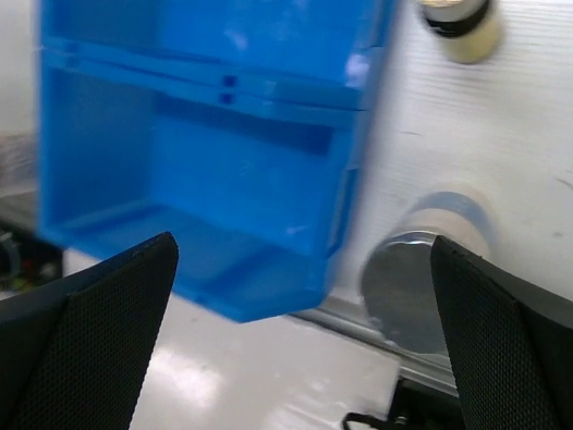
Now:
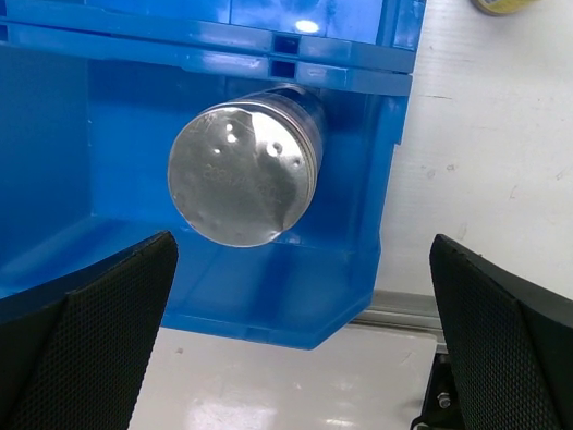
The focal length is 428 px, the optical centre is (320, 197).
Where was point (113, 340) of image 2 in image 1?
on the gripper
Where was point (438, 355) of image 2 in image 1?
[401, 378]
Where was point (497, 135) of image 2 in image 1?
[464, 174]
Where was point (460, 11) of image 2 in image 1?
[434, 58]
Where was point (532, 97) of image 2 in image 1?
[500, 141]
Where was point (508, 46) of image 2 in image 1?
[477, 91]
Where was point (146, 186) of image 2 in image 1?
[184, 181]
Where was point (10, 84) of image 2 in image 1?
[89, 96]
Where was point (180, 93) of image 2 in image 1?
[212, 112]
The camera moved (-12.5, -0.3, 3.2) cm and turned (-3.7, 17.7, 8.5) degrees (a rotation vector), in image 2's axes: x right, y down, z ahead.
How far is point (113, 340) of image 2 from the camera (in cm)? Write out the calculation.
Match in image 1: it moves with the camera, so can't triangulate
Depth ≈ 10.6 cm
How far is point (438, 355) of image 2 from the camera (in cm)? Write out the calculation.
Match in image 1: (401, 378)
Lens distortion: small
Without the rotation = (401, 378) rotated by (3.7, -17.7, -8.5) degrees = (291, 340)
Disparity in x = 291 - 438 = -147 px
Pixels from centre = 291 - 320 = -29 px
Depth = (focal length × move right - pixels from centre × move ahead) / disparity = (428 × (-12.5) - (-29) × 3.2) / (-147) = (-5350 - (-92.8)) / (-147) = -5257.2 / (-147) = 35.8 cm
